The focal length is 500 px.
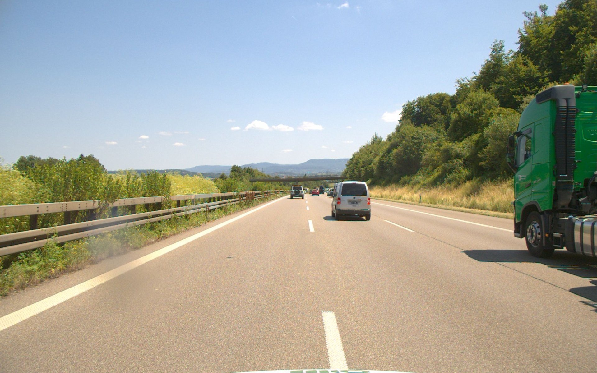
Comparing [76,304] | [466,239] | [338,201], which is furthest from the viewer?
[338,201]

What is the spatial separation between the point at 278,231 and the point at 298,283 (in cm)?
926

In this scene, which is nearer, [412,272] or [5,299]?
[5,299]

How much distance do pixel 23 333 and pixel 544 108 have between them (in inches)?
436

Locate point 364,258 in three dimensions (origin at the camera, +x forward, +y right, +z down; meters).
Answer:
(10.99, 1.33, 1.56)

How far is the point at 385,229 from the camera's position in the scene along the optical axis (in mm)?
18449

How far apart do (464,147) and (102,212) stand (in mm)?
48205

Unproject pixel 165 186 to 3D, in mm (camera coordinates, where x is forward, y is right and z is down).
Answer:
(17102, -4706, 88)

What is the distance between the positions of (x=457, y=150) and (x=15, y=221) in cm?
5133

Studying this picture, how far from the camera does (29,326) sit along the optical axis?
5539mm

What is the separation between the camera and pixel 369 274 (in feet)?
29.3

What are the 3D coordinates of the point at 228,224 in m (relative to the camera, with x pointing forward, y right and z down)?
(20.38, -3.05, 1.59)

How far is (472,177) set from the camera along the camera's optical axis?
5239 centimetres

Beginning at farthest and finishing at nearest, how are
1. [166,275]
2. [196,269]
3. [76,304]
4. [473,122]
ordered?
[473,122]
[196,269]
[166,275]
[76,304]

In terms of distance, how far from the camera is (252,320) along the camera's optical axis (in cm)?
577

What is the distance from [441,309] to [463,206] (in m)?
34.4

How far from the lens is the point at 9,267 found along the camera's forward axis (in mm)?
7322

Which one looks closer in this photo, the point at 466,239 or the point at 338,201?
the point at 466,239

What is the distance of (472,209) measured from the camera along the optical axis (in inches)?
1335

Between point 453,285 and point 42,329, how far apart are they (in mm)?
5843

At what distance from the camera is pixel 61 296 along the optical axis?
7.00 m

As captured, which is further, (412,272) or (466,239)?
(466,239)

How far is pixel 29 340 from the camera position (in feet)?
16.4
